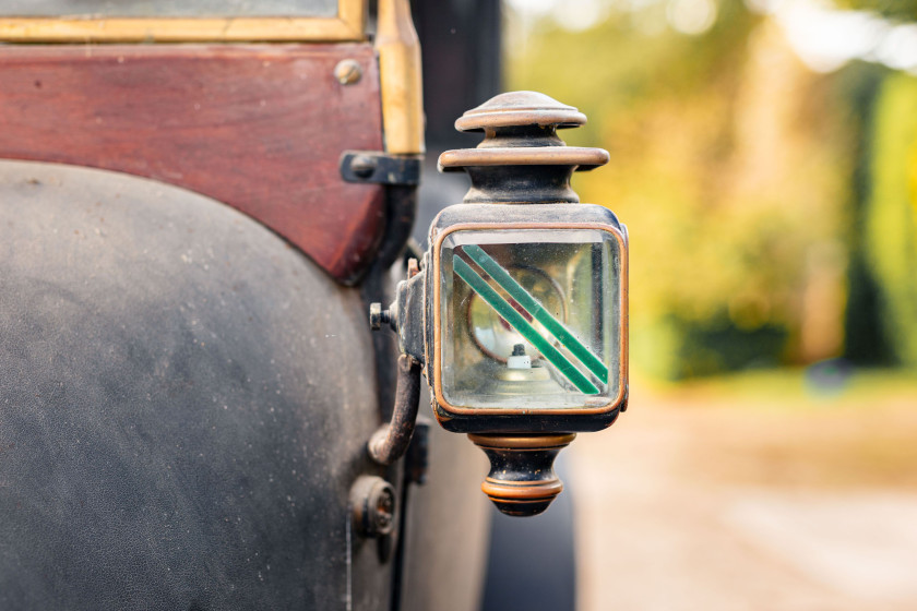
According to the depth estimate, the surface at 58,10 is 1142mm from the camera.
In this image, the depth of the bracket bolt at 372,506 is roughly 1053mm.
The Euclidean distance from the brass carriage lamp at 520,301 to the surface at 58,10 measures 482mm.
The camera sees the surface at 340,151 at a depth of 1124mm.
